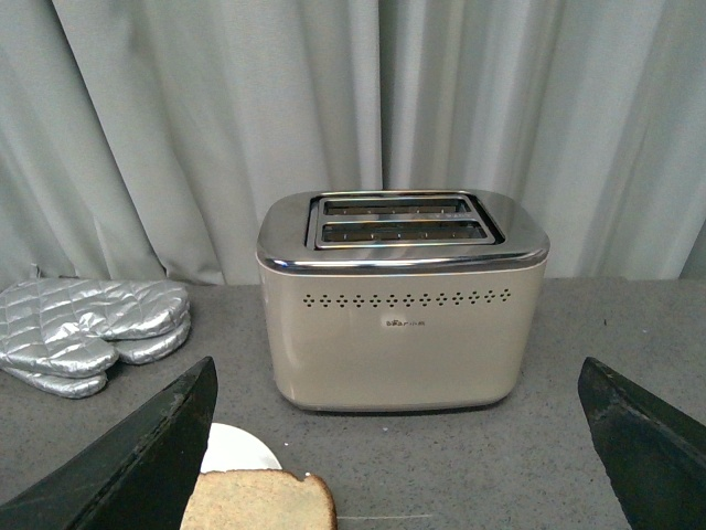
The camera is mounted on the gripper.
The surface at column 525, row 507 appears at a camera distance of 35.5 cm.
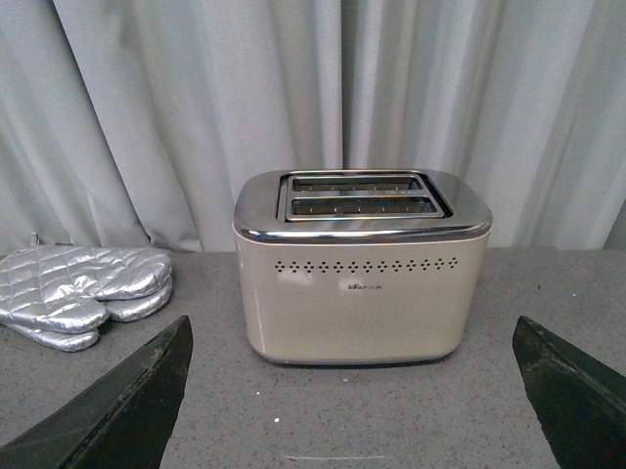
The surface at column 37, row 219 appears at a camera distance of 61.1 cm.
